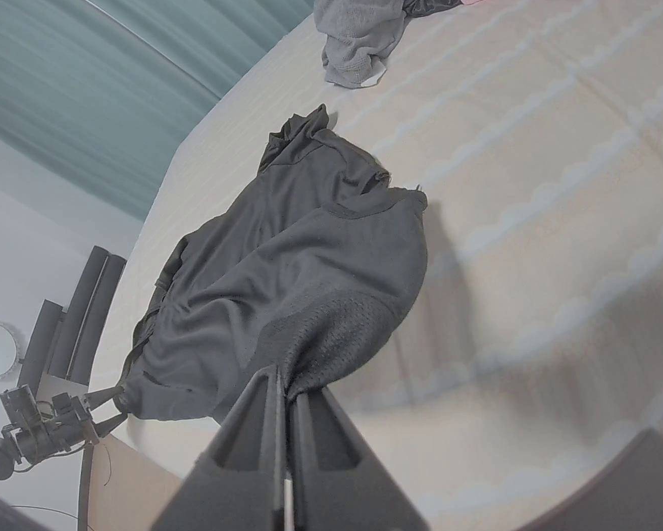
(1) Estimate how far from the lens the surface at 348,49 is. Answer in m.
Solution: About 0.296 m from the camera.
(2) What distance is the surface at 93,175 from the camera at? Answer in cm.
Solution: Somewhere near 160.4 cm.
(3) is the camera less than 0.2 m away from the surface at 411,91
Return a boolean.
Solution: False
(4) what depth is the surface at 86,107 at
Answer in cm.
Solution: That's 110.2 cm.
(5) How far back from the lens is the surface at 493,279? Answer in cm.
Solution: Roughly 16.6 cm.
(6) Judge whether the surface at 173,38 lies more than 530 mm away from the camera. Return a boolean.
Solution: True
